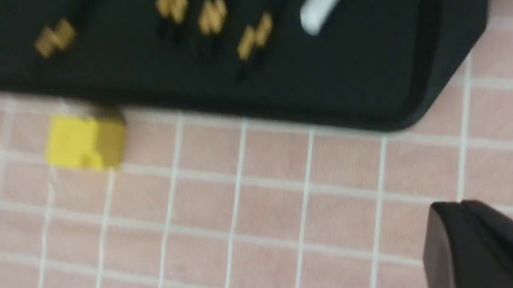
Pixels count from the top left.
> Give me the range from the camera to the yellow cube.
300 mm
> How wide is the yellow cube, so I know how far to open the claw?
35 mm
